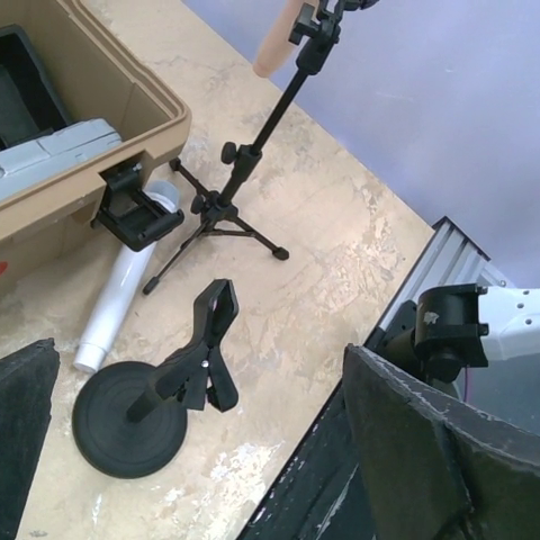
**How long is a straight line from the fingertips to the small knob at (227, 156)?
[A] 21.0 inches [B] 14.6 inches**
B

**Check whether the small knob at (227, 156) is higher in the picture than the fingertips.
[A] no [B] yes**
B

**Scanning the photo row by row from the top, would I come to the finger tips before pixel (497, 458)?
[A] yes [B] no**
A

